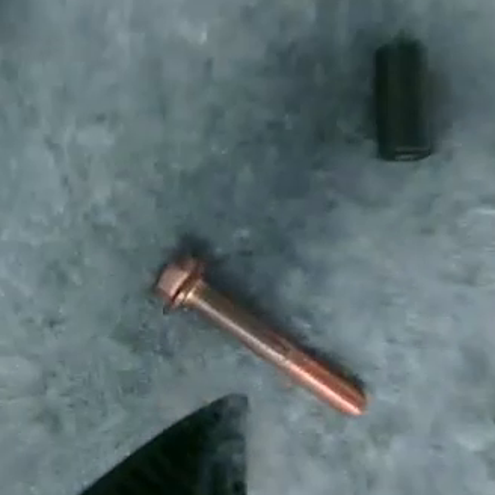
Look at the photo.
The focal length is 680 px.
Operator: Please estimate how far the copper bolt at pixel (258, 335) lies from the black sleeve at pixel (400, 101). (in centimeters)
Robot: 8.4 centimeters
